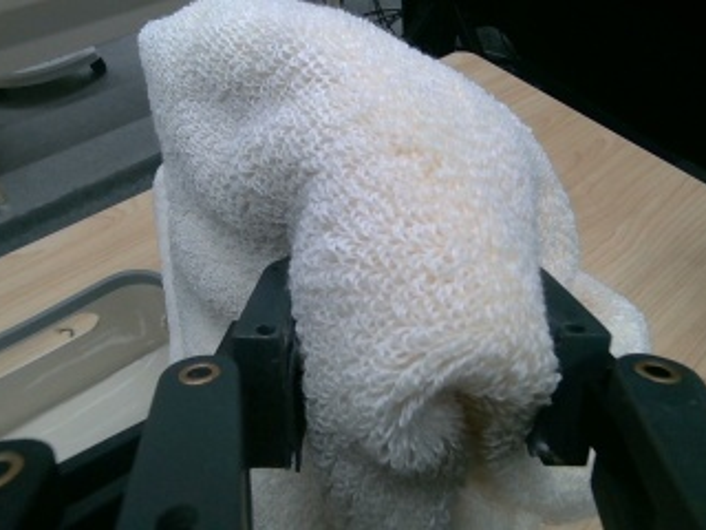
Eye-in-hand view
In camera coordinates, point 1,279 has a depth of 43.8cm.
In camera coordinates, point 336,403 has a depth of 7.4cm.
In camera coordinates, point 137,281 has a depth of 33.0cm.
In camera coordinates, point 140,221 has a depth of 47.8cm.
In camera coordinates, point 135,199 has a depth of 49.7cm.
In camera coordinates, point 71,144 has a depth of 148.8cm.
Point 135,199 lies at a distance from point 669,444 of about 52.2cm.
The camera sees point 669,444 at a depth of 5.5cm.
